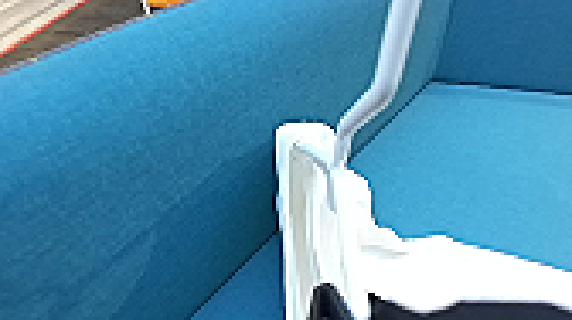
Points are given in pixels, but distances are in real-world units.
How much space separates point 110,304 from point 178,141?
0.595 feet

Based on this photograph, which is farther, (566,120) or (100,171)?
(566,120)

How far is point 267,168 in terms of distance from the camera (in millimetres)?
414

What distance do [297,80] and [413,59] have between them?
15.33 inches

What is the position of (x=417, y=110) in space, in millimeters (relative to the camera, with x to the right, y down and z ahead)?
(311, -133, 700)

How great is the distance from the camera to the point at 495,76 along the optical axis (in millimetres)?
729

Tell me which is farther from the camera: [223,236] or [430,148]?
[430,148]

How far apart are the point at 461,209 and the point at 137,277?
502 mm

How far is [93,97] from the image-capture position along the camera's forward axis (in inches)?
9.83

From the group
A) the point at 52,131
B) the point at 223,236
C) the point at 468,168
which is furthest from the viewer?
the point at 468,168

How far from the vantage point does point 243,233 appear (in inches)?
16.86

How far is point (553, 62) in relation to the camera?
26.74 inches

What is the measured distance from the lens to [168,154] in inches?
11.71

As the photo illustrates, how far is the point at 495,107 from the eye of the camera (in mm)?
693

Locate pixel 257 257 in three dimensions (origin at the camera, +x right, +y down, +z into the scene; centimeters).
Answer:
(-3.8, 13.6, 46.7)

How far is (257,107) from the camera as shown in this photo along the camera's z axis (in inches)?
14.22

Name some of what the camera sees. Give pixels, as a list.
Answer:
- thin white hanger (376, 93)

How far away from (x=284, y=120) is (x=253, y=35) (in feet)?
0.371
